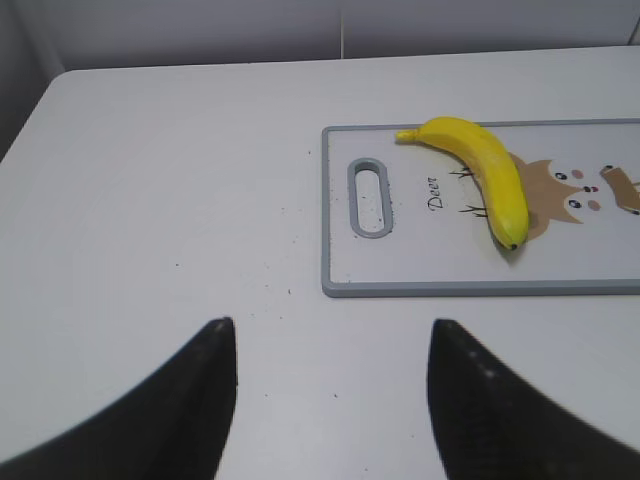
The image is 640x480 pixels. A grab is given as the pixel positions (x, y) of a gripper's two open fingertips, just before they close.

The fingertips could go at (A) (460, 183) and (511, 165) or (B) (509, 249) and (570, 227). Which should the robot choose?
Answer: A

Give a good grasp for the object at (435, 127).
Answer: [[465, 196], [538, 229]]

